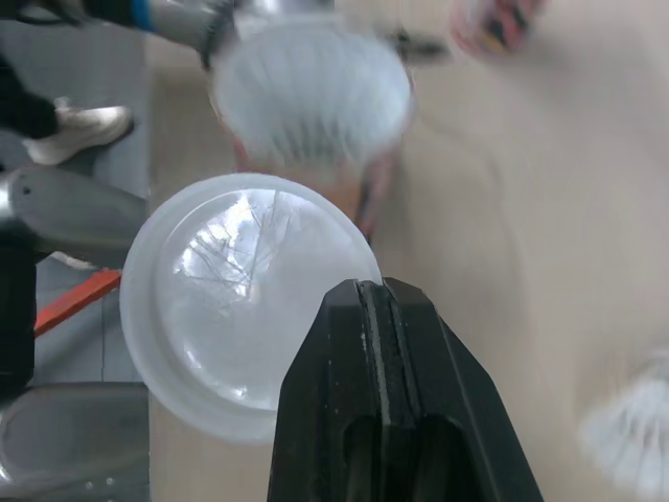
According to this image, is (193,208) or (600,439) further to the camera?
(600,439)

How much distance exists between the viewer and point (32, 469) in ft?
1.078

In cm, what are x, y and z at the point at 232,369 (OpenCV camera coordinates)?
(-2.7, 3.1, 10.9)

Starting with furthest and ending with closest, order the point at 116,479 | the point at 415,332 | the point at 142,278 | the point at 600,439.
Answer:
the point at 116,479, the point at 600,439, the point at 142,278, the point at 415,332

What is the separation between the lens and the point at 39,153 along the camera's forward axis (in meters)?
1.004

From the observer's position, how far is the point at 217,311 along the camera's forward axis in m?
0.111

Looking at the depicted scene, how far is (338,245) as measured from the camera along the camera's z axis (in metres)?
0.106

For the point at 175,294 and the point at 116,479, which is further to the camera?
the point at 116,479

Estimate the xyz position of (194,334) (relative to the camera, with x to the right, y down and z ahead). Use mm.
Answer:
(-38, 22, 110)

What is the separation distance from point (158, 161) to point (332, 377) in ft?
0.855

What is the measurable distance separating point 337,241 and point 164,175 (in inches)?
8.26

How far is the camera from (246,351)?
10.9cm

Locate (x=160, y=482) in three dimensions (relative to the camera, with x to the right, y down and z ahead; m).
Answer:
(-0.091, 0.120, 0.212)

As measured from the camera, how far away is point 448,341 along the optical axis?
2.68 inches

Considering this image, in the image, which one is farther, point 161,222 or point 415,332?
point 161,222

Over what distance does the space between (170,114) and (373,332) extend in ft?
0.915

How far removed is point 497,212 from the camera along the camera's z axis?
0.286m

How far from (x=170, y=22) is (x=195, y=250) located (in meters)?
0.239

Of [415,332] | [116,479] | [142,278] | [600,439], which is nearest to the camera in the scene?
[415,332]

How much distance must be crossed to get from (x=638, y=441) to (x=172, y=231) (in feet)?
0.956

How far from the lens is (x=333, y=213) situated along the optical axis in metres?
0.108

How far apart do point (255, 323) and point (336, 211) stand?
37 mm

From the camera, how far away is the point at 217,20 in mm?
257
